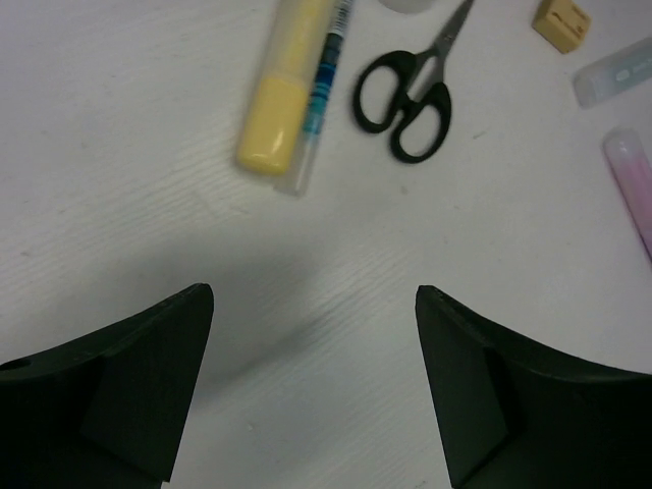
The arm must reach the pink highlighter located at (623, 147), starting from the yellow highlighter located at (275, 119); which direction across the image is that, right or left? right
Which side of the yellow highlighter located at (275, 119), right or left in the camera view, faces away from the pink highlighter located at (623, 147)? left
